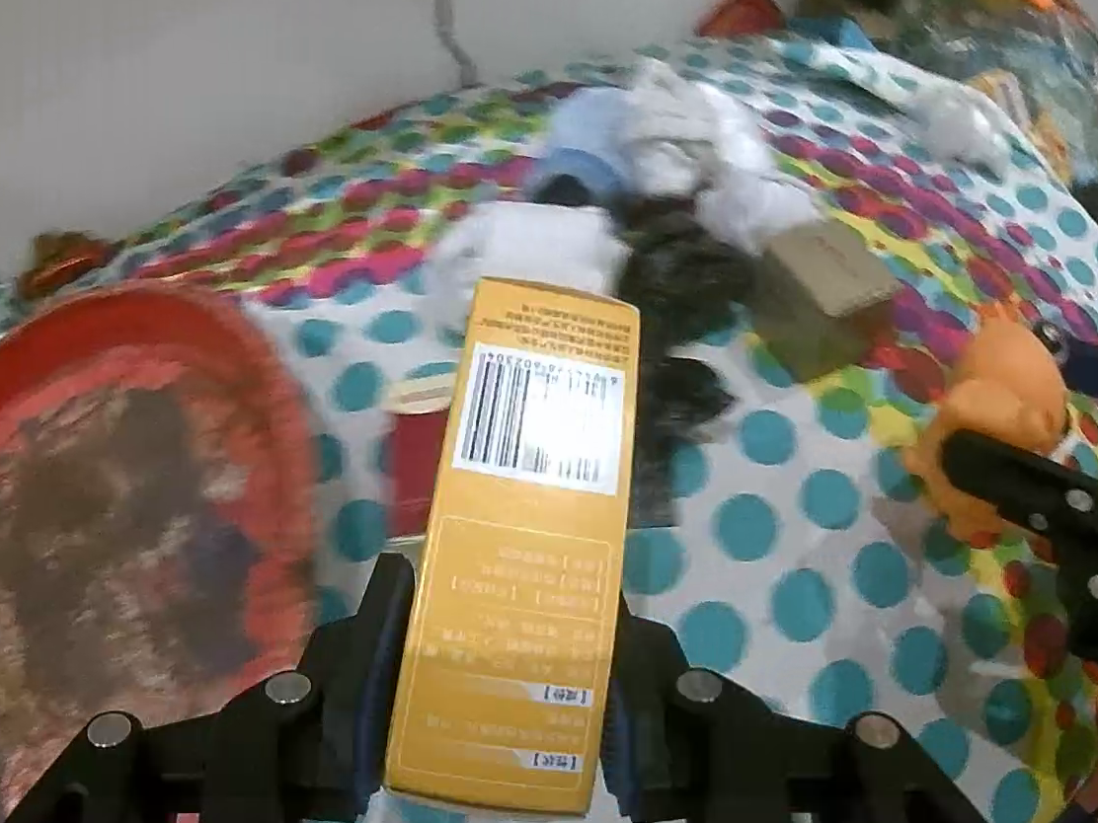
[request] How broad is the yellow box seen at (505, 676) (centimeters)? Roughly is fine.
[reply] 3 centimeters.
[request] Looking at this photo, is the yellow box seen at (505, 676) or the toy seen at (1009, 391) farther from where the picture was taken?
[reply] The toy.
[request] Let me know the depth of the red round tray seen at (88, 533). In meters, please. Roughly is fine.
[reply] 0.23 meters.
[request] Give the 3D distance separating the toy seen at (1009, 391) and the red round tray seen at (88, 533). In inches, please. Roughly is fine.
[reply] 14 inches.
